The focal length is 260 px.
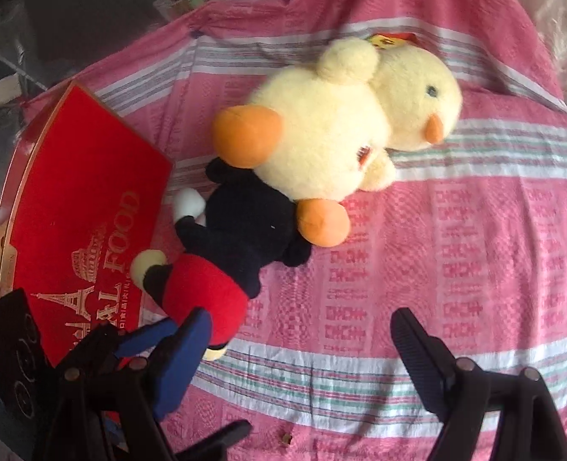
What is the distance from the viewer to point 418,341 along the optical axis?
0.08 metres

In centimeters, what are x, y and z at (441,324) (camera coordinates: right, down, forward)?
(13.5, 8.1, 18.3)

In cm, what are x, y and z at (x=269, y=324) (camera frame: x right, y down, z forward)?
(-1.5, 9.7, 25.8)

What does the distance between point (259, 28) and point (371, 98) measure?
12.12 inches

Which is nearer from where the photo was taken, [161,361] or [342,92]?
[161,361]

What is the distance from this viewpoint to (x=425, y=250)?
21.0cm

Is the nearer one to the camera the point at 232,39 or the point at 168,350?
the point at 168,350

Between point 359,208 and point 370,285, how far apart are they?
7.8cm

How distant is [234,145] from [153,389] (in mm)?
127

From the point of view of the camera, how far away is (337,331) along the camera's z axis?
0.737 ft

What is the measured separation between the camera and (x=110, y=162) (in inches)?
11.11

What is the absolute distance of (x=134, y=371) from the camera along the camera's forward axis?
0.221 ft

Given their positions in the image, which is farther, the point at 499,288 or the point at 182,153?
the point at 182,153

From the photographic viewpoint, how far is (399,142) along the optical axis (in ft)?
0.69

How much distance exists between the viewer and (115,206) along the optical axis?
303mm

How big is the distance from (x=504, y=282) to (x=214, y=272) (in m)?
0.25

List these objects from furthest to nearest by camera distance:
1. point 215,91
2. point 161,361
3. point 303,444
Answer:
point 215,91, point 303,444, point 161,361

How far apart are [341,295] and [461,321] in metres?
0.12

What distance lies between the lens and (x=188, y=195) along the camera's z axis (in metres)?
0.24

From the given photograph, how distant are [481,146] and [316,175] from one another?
0.19 metres

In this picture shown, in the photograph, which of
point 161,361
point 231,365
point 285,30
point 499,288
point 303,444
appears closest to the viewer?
point 161,361

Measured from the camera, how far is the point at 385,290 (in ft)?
0.71

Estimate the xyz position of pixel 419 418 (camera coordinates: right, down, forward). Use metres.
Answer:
(0.117, 0.166, 0.161)
